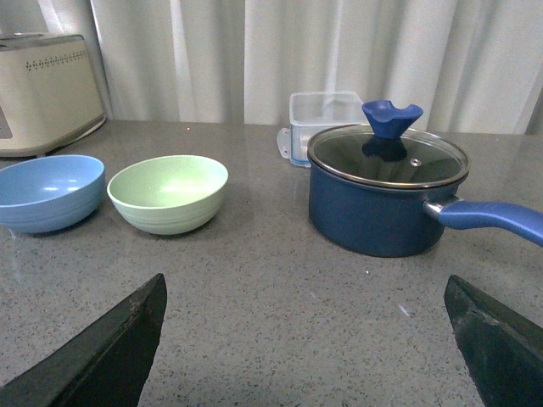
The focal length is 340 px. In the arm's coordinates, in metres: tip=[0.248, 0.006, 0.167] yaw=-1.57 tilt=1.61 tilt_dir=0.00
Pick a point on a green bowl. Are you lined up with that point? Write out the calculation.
Green bowl: pixel (168, 192)
Spot straight below the gripper: below the image
Offset right in the image ~ -0.148 m
Offset up in the image ~ 0.322 m
Image right, in the arm's axes = (cos(yaw), sin(yaw)) = (cos(-1.57), sin(-1.57)) = (0.001, -1.000)
Image up, in the arm's axes = (-sin(yaw), cos(yaw)) = (1.000, 0.001)
Move = offset right * image right + offset up * image up = -0.148 * (0.001, -1.000) + 0.322 * (1.000, 0.001) = (0.322, 0.148) m
Target = tip + move = (0.248, 0.006) + (0.322, 0.148) = (0.570, 0.154) m
Length of the move = sqrt(0.322**2 + 0.148**2) = 0.354 m
Lined up (within 0.02 m)? 0.354 >= 0.02, so no
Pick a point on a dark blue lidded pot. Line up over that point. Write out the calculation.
Dark blue lidded pot: pixel (386, 198)
Spot straight below the gripper: below the image
Offset right in the image ~ 0.094 m
Offset up in the image ~ 0.200 m
Image right, in the arm's axes = (cos(yaw), sin(yaw)) = (cos(-1.57), sin(-1.57)) = (0.001, -1.000)
Image up, in the arm's axes = (-sin(yaw), cos(yaw)) = (1.000, 0.001)
Move = offset right * image right + offset up * image up = 0.094 * (0.001, -1.000) + 0.200 * (1.000, 0.001) = (0.200, -0.094) m
Target = tip + move = (0.248, 0.006) + (0.200, -0.094) = (0.448, -0.088) m
Length of the move = sqrt(0.200**2 + (-0.094)**2) = 0.221 m
Already lined up (within 0.02 m)? 0.221 >= 0.02, so no
